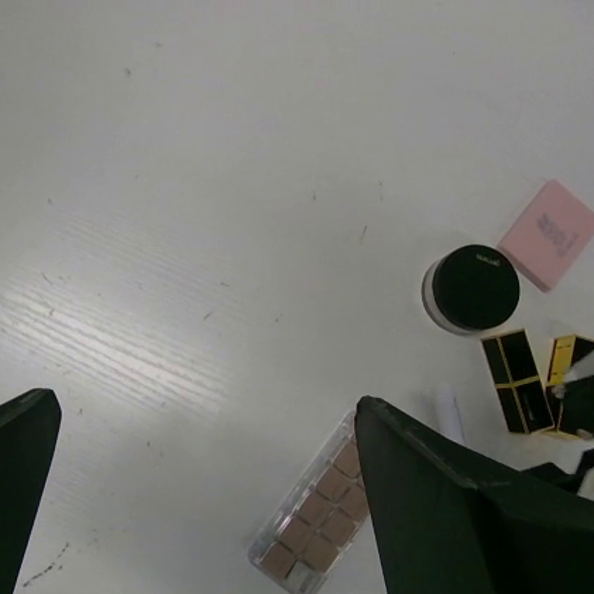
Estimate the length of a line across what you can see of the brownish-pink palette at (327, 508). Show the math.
True span ≈ 5.1 cm
Opposite edges: (296, 486), (358, 531)
Apparent span = √((358 - 296)² + (531 - 486)²) = 77 px
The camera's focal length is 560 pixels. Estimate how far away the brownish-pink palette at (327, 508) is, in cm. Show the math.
Depth = focal length · true span / apparent span = 560 · 5.1 / 77 = 37.1 cm
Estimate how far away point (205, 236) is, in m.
0.405
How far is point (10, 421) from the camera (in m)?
0.120
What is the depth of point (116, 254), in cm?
39.8
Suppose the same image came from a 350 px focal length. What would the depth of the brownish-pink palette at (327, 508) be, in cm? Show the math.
Depth = focal length · true span / apparent span = 350 · 5.1 / 77 = 23.2 cm
